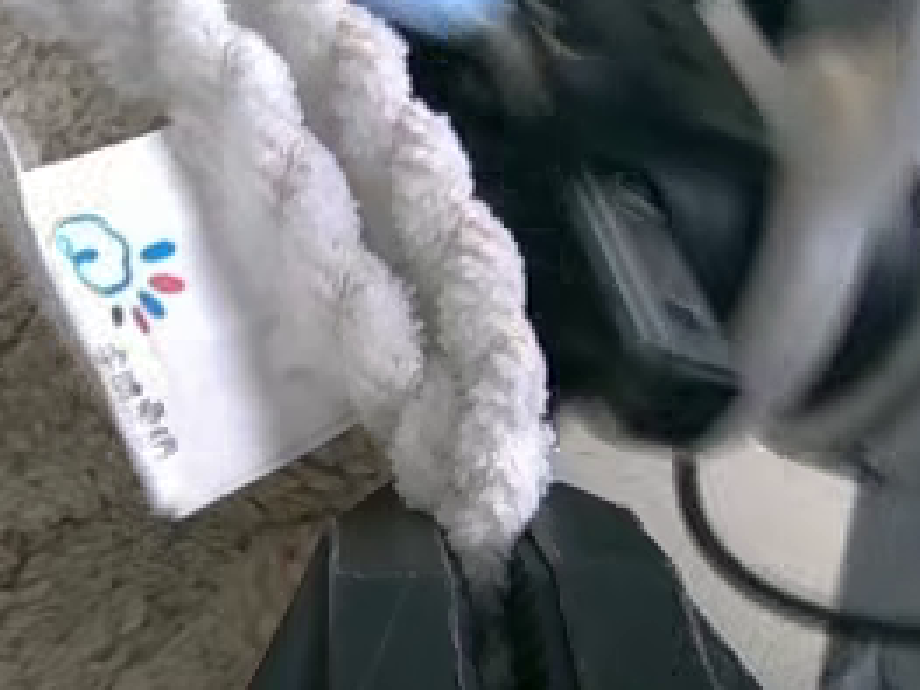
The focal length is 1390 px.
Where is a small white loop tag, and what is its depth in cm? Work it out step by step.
Position in the image: (222, 394)
Opposite edges: (62, 320), (229, 231)
Size in pixels = √((229 − 62)² + (320 − 231)²) = 189 px
Physical size ≈ 1.4 cm
Distance from the camera = focal length × physical size / size in pixels = 1390 × 1.4 / 189 = 10.3 cm
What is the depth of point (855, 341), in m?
0.187
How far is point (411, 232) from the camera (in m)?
0.090
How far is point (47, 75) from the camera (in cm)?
11.3
